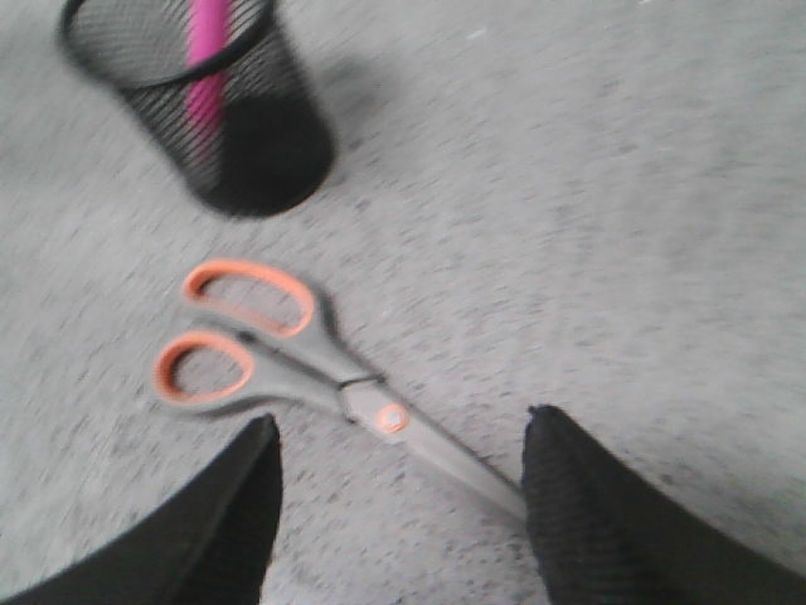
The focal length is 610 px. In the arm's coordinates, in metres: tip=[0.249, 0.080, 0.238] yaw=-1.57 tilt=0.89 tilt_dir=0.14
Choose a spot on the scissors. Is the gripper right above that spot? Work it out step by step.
Scissors: pixel (297, 362)
Going straight down, the gripper lands at: (473, 544)
Error right in the image: about -0.067 m
Error up in the image: about 0.073 m
Image right, in the arm's axes = (cos(yaw), sin(yaw)) = (cos(-1.57), sin(-1.57)) = (0.001, -1.000)
Image up, in the arm's axes = (-sin(yaw), cos(yaw)) = (1.000, 0.001)
Move = error right * image right + error up * image up = -0.067 * (0.001, -1.000) + 0.073 * (1.000, 0.001) = (0.073, 0.067) m
New position = tip + move = (0.249, 0.080) + (0.073, 0.067) = (0.322, 0.147) m
Distance to move = sqrt(0.073^2 + 0.067^2) = 0.099 m
Lined up (within 0.02 m)? 0.099 >= 0.02, so no
